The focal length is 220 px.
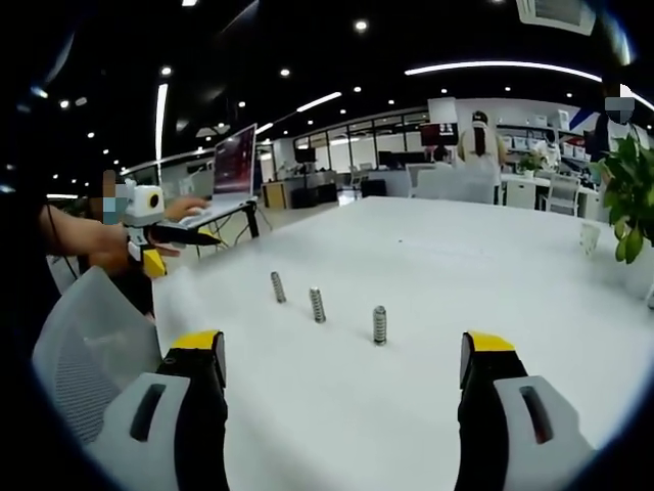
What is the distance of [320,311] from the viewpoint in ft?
0.995

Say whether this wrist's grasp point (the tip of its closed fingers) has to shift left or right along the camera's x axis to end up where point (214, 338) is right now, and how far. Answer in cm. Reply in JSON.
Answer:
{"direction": "left", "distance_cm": 9.0}

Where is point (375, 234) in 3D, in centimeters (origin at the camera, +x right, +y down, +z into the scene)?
(11.9, -2.1, 64.3)

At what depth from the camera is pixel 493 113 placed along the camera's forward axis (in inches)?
136.75

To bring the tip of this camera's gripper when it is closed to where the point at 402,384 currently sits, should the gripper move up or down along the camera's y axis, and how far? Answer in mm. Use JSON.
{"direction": "down", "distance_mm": 89}

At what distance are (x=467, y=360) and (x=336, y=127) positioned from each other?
21.987ft

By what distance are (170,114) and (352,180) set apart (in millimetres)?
4966

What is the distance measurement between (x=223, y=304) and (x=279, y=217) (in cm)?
451.9

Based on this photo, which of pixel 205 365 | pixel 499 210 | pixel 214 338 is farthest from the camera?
pixel 499 210

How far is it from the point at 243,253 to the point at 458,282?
1.917 feet

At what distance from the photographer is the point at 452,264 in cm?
40.9

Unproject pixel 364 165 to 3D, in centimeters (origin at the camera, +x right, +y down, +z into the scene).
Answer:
(81.2, -218.3, 590.1)

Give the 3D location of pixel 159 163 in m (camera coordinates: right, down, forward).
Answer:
(-4.717, -2.105, 4.103)

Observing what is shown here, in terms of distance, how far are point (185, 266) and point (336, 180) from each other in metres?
5.712

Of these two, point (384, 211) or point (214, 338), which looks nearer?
point (214, 338)

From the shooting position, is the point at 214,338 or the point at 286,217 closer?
the point at 214,338

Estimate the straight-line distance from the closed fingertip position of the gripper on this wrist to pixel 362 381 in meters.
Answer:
0.119

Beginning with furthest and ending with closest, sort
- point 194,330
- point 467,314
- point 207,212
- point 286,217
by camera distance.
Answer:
1. point 286,217
2. point 207,212
3. point 194,330
4. point 467,314

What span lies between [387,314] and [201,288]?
41.3 cm

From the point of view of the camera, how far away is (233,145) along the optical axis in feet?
2.202

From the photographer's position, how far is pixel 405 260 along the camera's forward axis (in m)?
0.462

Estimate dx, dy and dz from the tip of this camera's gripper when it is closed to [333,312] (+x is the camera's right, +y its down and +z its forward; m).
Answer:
(-0.007, 0.048, 0.200)

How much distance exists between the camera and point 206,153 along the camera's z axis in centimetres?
495.6

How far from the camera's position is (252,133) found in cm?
58.3

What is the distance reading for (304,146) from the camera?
5968mm

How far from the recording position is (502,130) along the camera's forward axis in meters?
3.447

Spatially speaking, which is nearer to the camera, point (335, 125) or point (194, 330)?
point (194, 330)
